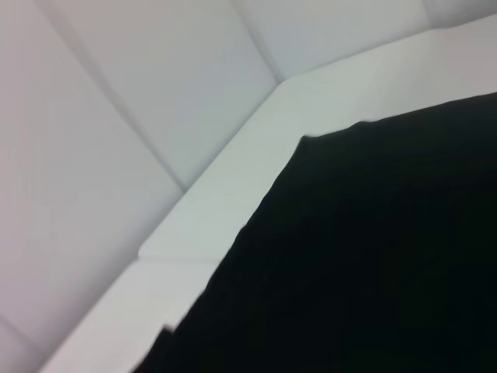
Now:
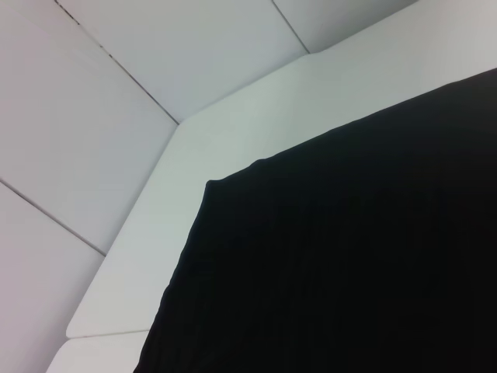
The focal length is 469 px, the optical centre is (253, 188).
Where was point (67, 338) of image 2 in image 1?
[139, 257]
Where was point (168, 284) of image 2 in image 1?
[246, 224]
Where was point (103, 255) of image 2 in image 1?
[183, 191]
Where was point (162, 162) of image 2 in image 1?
[257, 115]
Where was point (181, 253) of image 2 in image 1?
[263, 198]
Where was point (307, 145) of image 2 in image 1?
[420, 114]
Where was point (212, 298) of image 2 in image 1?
[289, 242]
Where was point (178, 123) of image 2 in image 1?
[279, 82]
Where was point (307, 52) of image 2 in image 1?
[436, 27]
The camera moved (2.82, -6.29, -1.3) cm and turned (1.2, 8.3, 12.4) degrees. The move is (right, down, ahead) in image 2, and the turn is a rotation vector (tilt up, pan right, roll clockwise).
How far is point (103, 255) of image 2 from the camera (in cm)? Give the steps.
Same point in image 1: (183, 191)
Lens distortion: small
Without the rotation = (183, 191) rotated by (-1.2, -8.3, -12.4) degrees = (115, 224)
Shift in y = 224 - 255 = -31 px
Pixels from centre = 224 - 188 = 36 px
Depth = (focal length · move down - pixels from centre · move ahead) / shift = (469 · (-6.29) - 36 · (-1.3)) / (-31) = (-2950.01 - (-46.8)) / (-31) = -2903.21 / (-31) = 93.7 cm
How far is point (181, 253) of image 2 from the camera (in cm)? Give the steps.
Same point in image 1: (263, 198)
Lens distortion: small
Without the rotation = (263, 198) rotated by (-1.2, -8.3, -12.4) degrees = (198, 213)
Shift in y = 213 - 253 = -40 px
Pixels from centre = 213 - 188 = 25 px
Depth = (focal length · move down - pixels from centre · move ahead) / shift = (469 · (-6.29) - 25 · (-1.3)) / (-40) = (-2950.01 - (-32.5)) / (-40) = -2917.51 / (-40) = 72.9 cm
